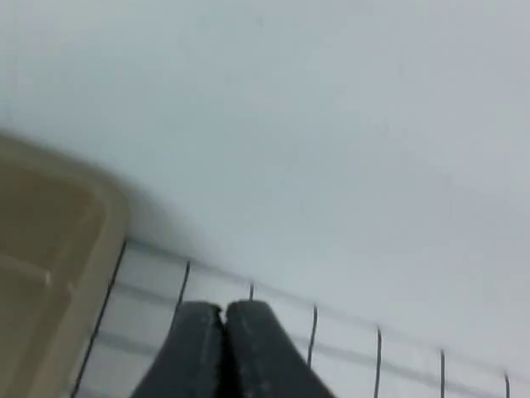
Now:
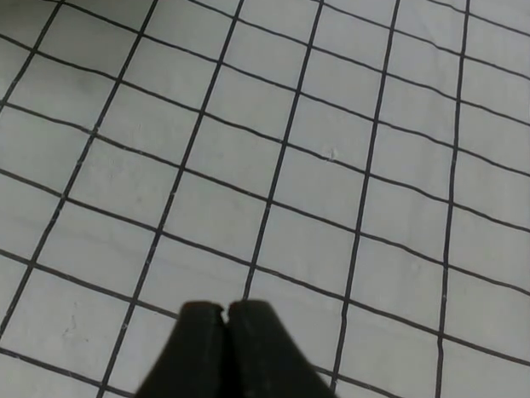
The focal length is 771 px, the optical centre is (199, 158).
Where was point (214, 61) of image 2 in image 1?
out of view
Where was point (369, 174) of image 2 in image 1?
out of view
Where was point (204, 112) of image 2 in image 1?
out of view
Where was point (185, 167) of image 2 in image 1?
out of view
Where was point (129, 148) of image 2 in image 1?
out of view
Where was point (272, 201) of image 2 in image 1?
out of view
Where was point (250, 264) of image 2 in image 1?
out of view
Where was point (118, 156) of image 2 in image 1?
out of view
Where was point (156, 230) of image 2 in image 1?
out of view
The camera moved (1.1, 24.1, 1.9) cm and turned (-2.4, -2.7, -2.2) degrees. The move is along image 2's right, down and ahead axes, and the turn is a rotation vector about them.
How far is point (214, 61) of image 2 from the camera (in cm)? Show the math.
In image 1: out of view, so can't triangulate
Depth by eye ~ 44.8 cm
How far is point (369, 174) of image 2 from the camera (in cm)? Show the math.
In image 1: out of view, so can't triangulate
Depth by eye ~ 42.7 cm
